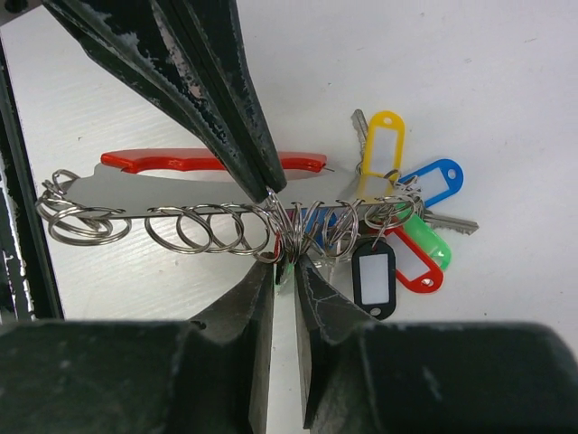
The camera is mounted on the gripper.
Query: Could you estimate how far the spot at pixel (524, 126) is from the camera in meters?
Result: 0.215
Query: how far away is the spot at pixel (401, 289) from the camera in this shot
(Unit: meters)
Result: 0.197
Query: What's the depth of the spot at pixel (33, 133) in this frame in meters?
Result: 0.218
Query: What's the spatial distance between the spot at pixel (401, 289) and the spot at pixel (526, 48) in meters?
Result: 0.177
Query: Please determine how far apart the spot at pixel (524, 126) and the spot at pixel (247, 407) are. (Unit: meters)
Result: 0.232
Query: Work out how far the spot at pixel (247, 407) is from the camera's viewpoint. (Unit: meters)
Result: 0.067
